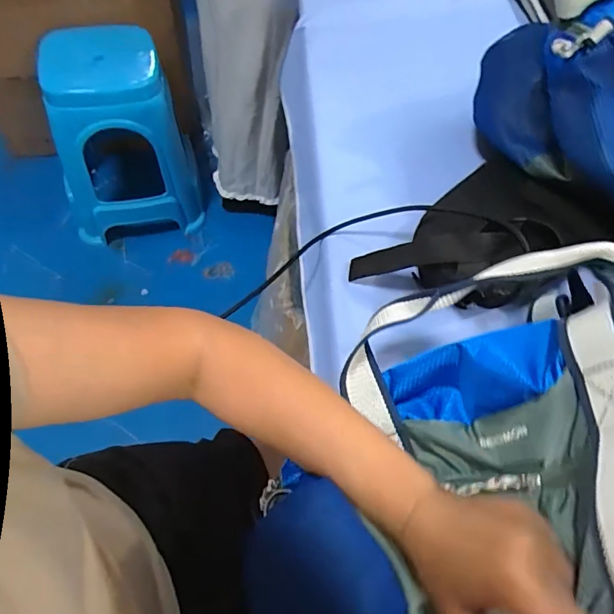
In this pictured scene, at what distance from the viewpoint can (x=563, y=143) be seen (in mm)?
464

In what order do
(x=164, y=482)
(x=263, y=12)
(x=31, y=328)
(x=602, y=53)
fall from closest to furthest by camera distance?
(x=31, y=328) < (x=602, y=53) < (x=164, y=482) < (x=263, y=12)

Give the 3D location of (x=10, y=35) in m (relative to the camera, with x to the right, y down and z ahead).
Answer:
(-0.841, -0.771, 1.337)

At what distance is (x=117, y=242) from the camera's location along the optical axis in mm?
1483

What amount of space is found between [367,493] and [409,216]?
0.283 meters

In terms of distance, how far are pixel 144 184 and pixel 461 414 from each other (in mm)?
1744

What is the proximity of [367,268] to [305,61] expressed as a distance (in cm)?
45.3

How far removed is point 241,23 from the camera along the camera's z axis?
3.950 ft

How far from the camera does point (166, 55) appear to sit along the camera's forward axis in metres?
1.392

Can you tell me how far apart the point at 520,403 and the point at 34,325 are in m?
0.314

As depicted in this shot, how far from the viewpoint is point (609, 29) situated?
1.357 feet

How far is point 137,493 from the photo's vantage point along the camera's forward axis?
513 millimetres

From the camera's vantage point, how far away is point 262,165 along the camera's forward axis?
1329 mm

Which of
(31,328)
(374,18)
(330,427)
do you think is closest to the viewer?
(31,328)

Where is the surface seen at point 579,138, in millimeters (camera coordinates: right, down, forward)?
(256, -158, 442)

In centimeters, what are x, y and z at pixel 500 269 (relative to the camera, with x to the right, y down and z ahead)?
(14.6, -2.8, 35.7)

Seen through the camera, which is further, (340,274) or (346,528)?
(340,274)

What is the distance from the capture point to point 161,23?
130.4 cm

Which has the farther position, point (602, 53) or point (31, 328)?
point (602, 53)

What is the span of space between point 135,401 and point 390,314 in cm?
20.7

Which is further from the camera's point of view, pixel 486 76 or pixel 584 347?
pixel 486 76

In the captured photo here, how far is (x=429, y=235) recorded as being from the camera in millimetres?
448

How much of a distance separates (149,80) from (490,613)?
1279 mm
